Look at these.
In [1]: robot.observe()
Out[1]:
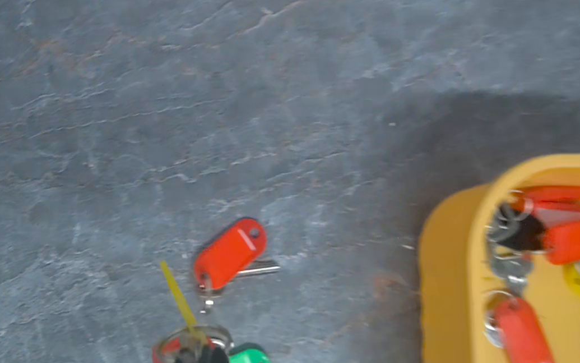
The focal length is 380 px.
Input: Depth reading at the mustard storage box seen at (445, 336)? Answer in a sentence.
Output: Its depth is about 21.6 centimetres.
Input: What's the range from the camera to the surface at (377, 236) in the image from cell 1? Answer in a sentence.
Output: That's 25.3 centimetres.
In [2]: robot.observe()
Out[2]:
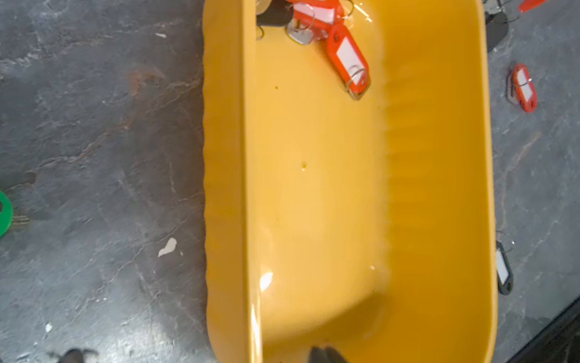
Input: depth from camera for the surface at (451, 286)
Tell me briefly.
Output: About 26.6 centimetres from the camera.
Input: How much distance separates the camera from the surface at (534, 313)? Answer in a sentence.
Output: It's 42.9 centimetres away.
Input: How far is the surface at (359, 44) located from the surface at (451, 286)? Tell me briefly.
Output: About 15.6 centimetres, straight-line.
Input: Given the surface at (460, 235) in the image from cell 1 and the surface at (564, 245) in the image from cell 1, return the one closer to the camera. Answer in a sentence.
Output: That would be the surface at (460, 235) in the image from cell 1.
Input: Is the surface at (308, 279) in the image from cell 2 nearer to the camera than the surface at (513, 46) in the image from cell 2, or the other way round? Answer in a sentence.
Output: The surface at (308, 279) in the image from cell 2 is the nearer one.
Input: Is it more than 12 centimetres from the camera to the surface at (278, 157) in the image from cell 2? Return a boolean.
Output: True
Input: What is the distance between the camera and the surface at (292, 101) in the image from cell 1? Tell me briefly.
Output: 24.9 centimetres from the camera.
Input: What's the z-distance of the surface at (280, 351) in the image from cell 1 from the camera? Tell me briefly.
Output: Roughly 23.3 centimetres from the viewpoint.
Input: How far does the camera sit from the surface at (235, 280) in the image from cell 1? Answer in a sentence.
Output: Its depth is about 23.0 centimetres.
